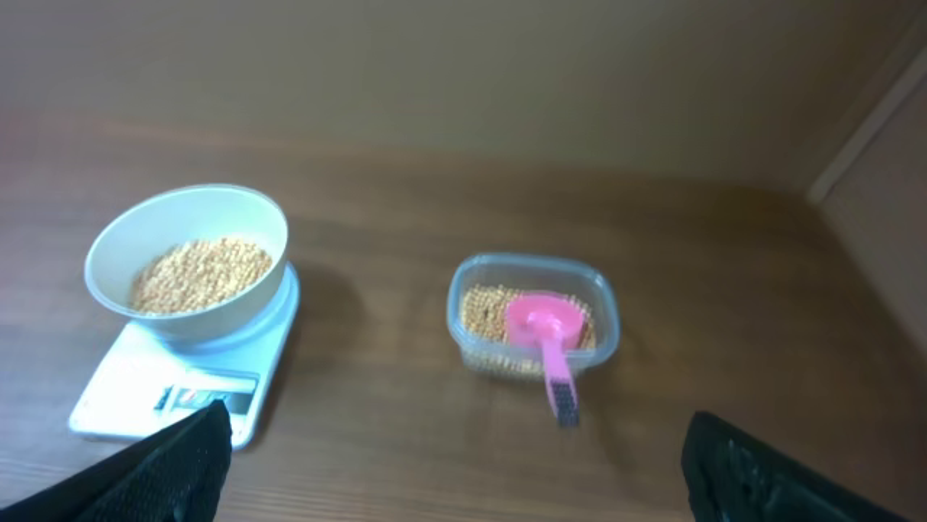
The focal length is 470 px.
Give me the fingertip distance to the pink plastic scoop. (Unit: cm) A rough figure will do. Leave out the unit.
39

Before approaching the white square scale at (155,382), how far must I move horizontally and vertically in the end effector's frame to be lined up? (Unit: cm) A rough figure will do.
left 27, down 20

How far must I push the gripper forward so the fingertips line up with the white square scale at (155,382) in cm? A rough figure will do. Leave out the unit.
26

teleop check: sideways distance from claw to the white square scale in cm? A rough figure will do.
left 27

